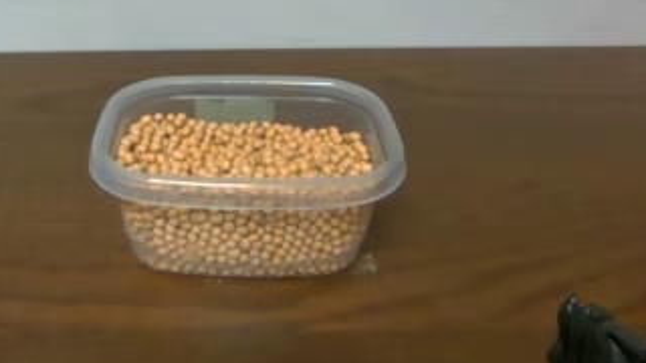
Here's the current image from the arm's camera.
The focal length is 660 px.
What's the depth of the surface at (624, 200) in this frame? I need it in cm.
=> 45.0 centimetres
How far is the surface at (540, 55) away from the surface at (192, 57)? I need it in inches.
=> 12.6 inches
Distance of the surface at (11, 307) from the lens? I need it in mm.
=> 316 millimetres
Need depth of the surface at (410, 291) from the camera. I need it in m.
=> 0.358 metres
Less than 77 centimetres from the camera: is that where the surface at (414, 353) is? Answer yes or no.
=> yes
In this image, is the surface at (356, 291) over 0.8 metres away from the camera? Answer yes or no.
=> no
